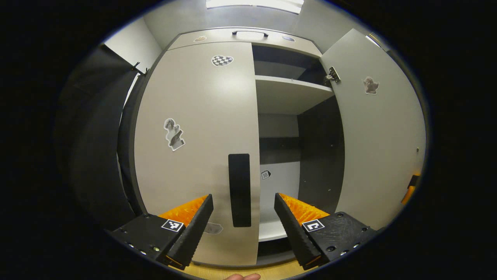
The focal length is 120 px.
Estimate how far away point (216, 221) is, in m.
0.175
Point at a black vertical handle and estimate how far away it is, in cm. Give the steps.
Position in the image: (239, 189)
Opposite edges: (229, 190), (250, 190)
Apparent size = 250 − 229 = 21 px
Physical size ≈ 2.8 cm
Depth = focal length × physical size / apparent size = 120 × 2.8 / 21 = 16.0 cm
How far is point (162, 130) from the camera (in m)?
0.177
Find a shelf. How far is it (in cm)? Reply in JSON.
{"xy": [291, 91], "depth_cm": 27.9}
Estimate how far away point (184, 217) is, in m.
0.079
